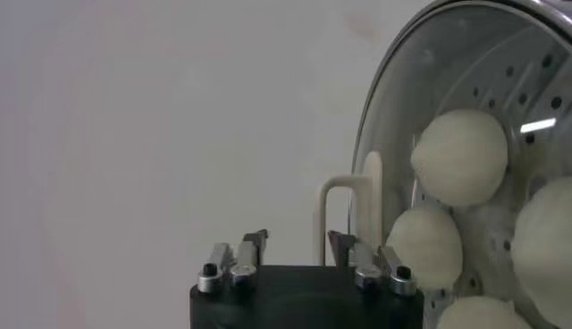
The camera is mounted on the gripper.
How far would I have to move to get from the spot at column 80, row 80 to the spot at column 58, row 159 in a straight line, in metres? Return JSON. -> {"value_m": 0.145}
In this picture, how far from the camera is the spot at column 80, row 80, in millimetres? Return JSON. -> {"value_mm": 523}
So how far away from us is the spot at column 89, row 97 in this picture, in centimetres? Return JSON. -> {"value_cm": 52.2}
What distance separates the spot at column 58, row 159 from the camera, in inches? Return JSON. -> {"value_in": 19.9}
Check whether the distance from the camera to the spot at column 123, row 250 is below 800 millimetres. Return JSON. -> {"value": true}
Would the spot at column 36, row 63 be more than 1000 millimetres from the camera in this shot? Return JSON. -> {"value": false}
